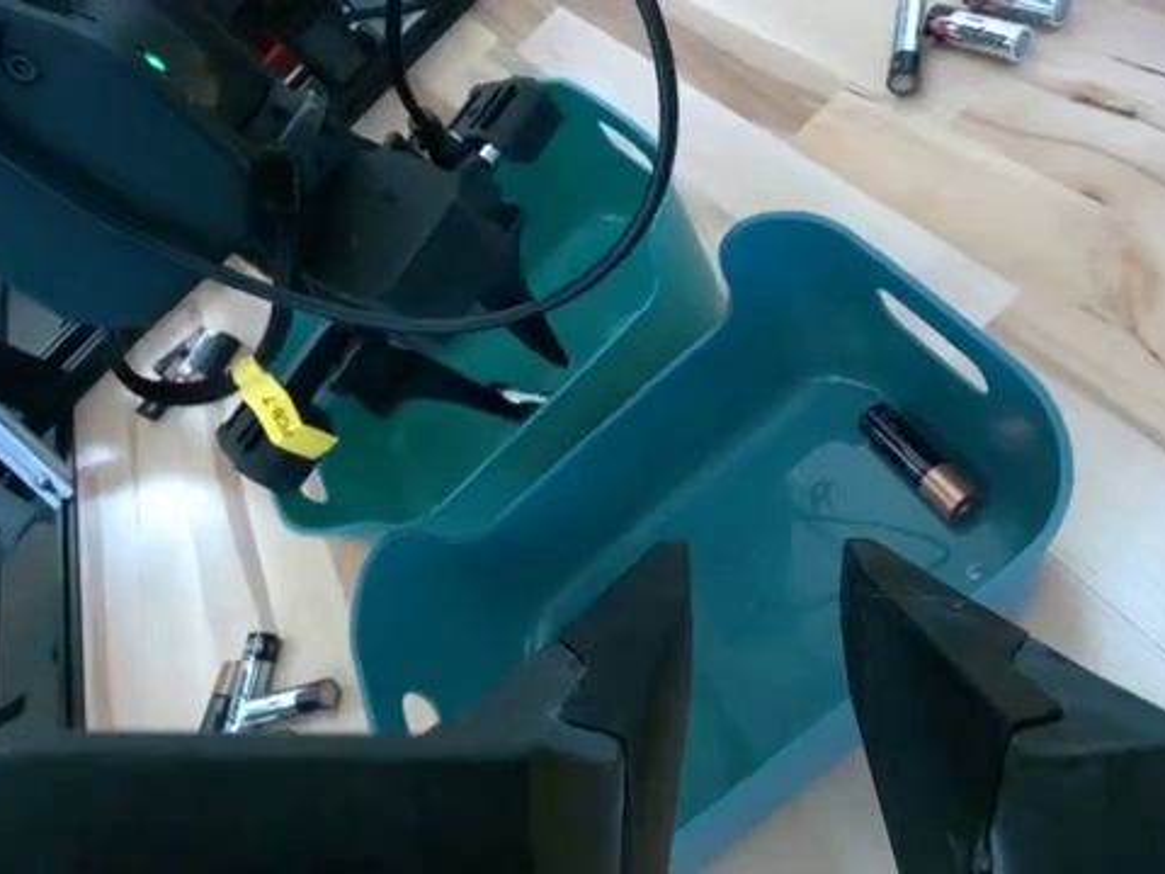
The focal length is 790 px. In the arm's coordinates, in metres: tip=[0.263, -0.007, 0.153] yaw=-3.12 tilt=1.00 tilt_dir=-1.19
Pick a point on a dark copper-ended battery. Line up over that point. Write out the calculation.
Dark copper-ended battery: at (942, 484)
Spot straight below the gripper: (983, 757)
Offset right in the image ≈ 0.007 m (as if seen from straight overhead; perspective puts the point's pixel left of the landing spot)
Offset up in the image ≈ 0.081 m
Image right, in the arm's axes = (cos(yaw), sin(yaw)) = (cos(-3.12), sin(-3.12)) = (-1.000, -0.022)
Image up, in the arm's axes = (-sin(yaw), cos(yaw)) = (0.022, -1.000)
Move = offset right × image right + offset up × image up = 0.007 × (-1.000, -0.022) + 0.081 × (0.022, -1.000) = (-0.005, -0.081) m
Goal = tip + move = (0.263, -0.007) + (-0.005, -0.081) = (0.258, -0.088) m
Distance to move = √((-0.005)² + (-0.081)²) = 0.081 m
Lined up to begin with (within 0.02 m)? 0.081 ≥ 0.02, so no
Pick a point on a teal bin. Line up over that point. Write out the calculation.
Teal bin: at (731, 469)
Spot straight below the gripper: (983, 757)
Offset right in the image ≈ -0.071 m
Offset up in the image ≈ 0.111 m
Image right, in the arm's axes = (cos(yaw), sin(yaw)) = (cos(-3.12), sin(-3.12)) = (-1.000, -0.022)
Image up, in the arm's axes = (-sin(yaw), cos(yaw)) = (0.022, -1.000)
Move = offset right × image right + offset up × image up = -0.071 × (-1.000, -0.022) + 0.111 × (0.022, -1.000) = (0.073, -0.109) m
Goal = tip + move = (0.263, -0.007) + (0.073, -0.109) = (0.336, -0.116) m
Distance to move = √(0.073² + (-0.109)²) = 0.131 m
Lined up to begin with (within 0.02 m)? 0.131 ≥ 0.02, so no
